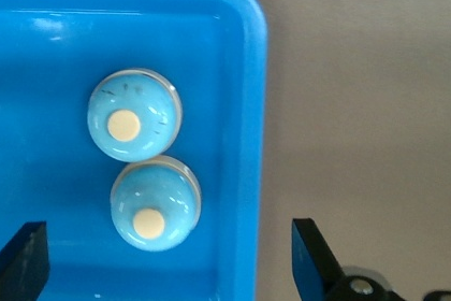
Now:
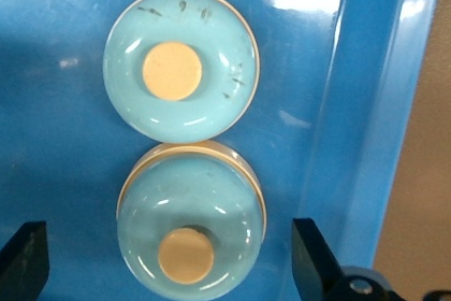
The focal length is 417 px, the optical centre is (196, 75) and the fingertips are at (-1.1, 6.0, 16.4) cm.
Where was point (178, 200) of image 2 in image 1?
[141, 193]
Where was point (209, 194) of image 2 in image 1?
[158, 187]
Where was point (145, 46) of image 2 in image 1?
[107, 113]
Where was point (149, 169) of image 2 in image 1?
[125, 177]
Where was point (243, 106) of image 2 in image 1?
[171, 135]
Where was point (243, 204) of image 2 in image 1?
[179, 190]
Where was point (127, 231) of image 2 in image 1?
[115, 213]
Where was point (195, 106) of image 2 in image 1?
[141, 141]
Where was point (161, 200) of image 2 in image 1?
[132, 194]
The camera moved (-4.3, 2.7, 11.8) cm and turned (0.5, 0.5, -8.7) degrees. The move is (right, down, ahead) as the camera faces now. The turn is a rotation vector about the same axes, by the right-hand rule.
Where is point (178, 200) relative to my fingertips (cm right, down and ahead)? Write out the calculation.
Same point in image 1: (141, 193)
Lens distortion: small
Corrected for the turn = (141, 193) rotated by (-0.5, -0.5, 8.7) degrees = (120, 187)
Parallax in x = 120 − 178 = -58 px
Pixels from centre = 120 − 196 = -76 px
Depth = (focal length × move right − pixels from centre × move ahead) ÷ parallax = (417 × (-4.3) − (-76) × 11.8) ÷ (-58) = (-1793.1 − (-896.8)) ÷ (-58) = -896.3 ÷ (-58) = 15.5 cm
Right of the camera = (x − centre x) × depth ÷ focal length = (178 − 196) × 15.5 ÷ 417 = -0.7 cm
Down from the camera = (y − centre y) × depth ÷ focal length = (200 − 75) × 15.5 ÷ 417 = 4.6 cm
From the fingertips = (right, down, depth) − fingertips = (-0.7, 4.6, 15.5) − (-1.1, 6.0, 16.4) = (0.4, -1.4, -0.9) cm
Between the fingers? maybe
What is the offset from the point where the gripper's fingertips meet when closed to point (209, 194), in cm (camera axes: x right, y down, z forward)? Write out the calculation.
Same point in image 1: (158, 187)
Lens distortion: small
Corrected for the turn = (158, 187) rotated by (-0.5, -0.5, 8.7) degrees = (137, 184)
Parallax in x = 137 − 209 = -72 px
Pixels from centre = 137 − 196 = -59 px
Depth = (focal length × move right − pixels from centre × move ahead) ÷ parallax = (417 × (-4.3) − (-59) × 11.8) ÷ (-72) = (-1793.1 − (-696.2)) ÷ (-72) = -1096.9 ÷ (-72) = 15.2 cm
Right of the camera = (x − centre x) × depth ÷ focal length = (209 − 196) × 15.2 ÷ 417 = 0.5 cm
Down from the camera = (y − centre y) × depth ÷ focal length = (194 − 75) × 15.2 ÷ 417 = 4.3 cm
From the fingertips = (right, down, depth) − fingertips = (0.5, 4.3, 15.2) − (-1.1, 6.0, 16.4) = (1.6, -1.7, -1.2) cm
Between the fingers? no
